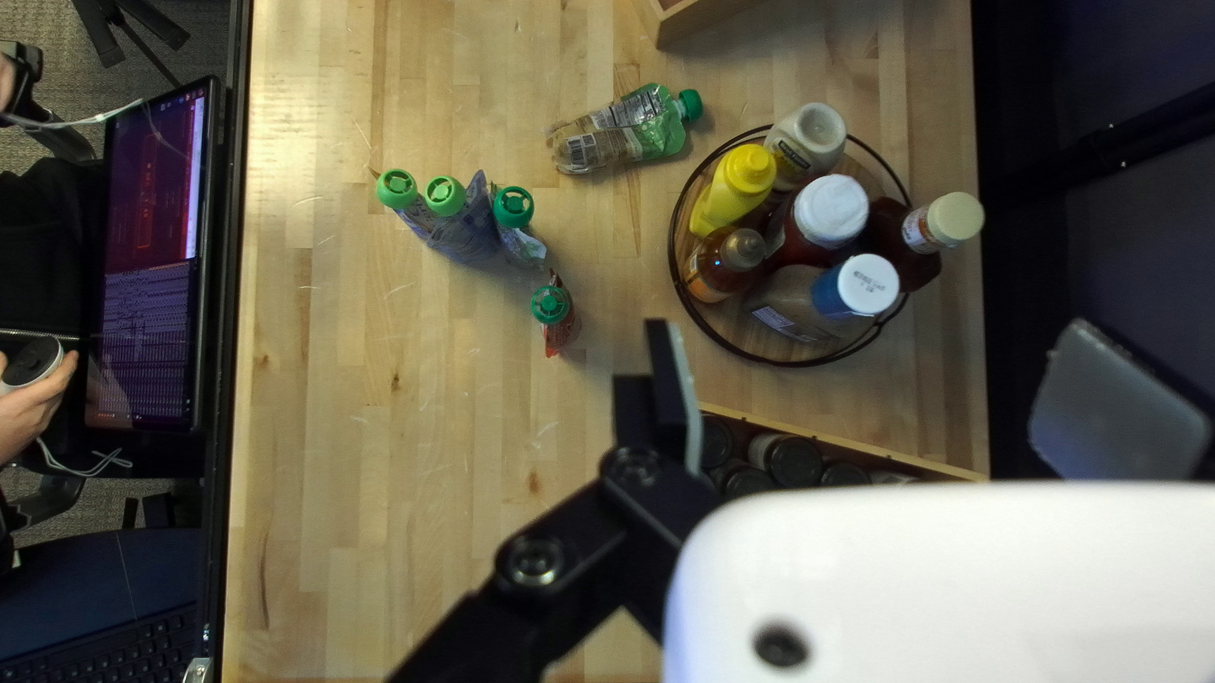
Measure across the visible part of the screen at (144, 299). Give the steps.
True size: about 35.4 cm
Edges: (139, 426), (153, 100)
Size in pixels = sqrt((153 - 139)^2 + (426 - 100)^2) = 326 px
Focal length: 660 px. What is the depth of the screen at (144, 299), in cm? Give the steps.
Depth = focal length * true size / size in pixels = 660 * 35.4 / 326 = 71.7 cm
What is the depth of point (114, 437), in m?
0.924
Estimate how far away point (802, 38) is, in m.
0.707
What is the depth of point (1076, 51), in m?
0.765
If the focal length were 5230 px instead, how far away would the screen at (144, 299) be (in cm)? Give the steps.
Depth = focal length * true size / size in pixels = 5230 * 35.4 / 326 = 567.9 cm
